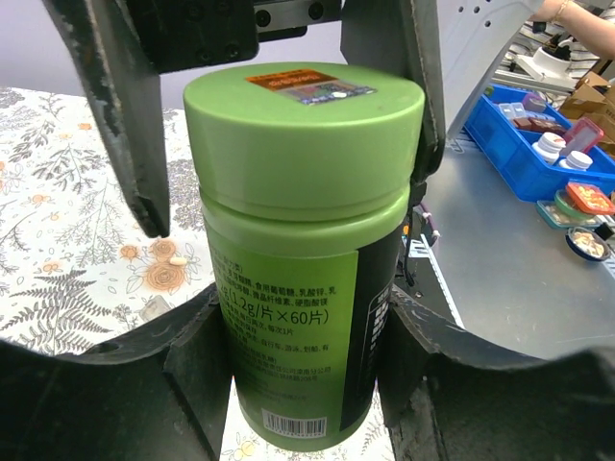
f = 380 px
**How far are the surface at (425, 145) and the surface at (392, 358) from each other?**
5.9 cm

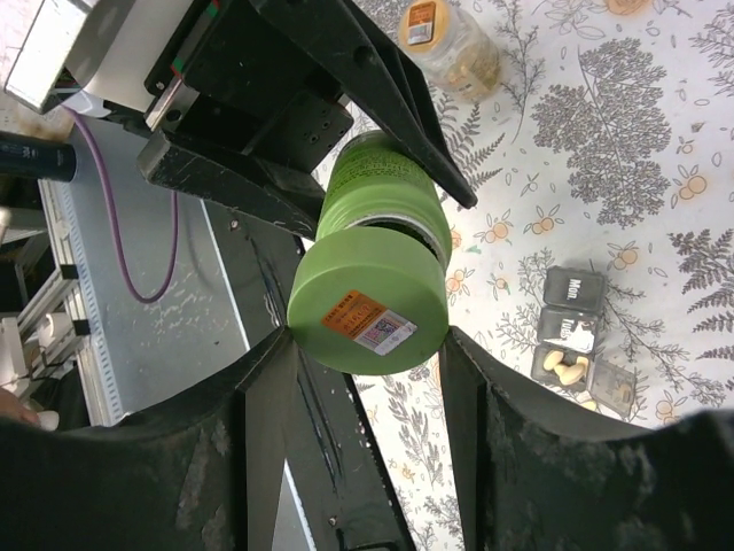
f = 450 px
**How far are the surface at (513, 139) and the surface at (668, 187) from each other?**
11.5 cm

